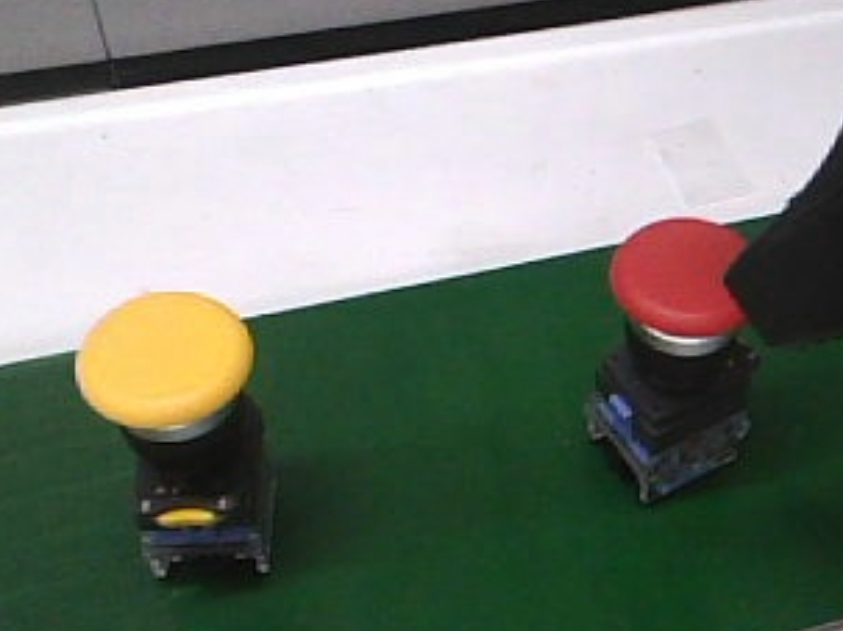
Input: Moving from the reddish button at pixel [666, 276] to the yellow button at pixel [165, 359], does the horizontal pixel coordinate increase?
Output: No.
Input: Does nudging the yellow button at pixel [165, 359] toward the left edge of the picture mean closing in on the reddish button at pixel [666, 276] sideways?
Output: No.
